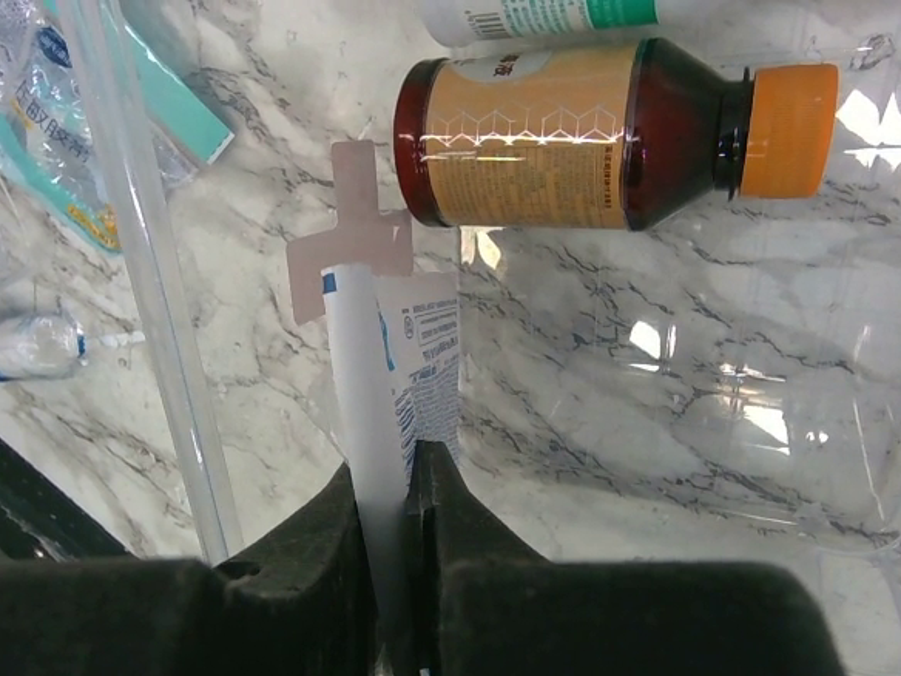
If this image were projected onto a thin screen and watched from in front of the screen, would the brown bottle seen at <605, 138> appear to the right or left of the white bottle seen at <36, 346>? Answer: right
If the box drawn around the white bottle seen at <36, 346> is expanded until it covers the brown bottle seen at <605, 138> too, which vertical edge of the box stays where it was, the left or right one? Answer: left
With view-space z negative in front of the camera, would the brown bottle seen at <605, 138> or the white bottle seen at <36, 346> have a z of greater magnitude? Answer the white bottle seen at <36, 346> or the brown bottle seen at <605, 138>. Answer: the white bottle
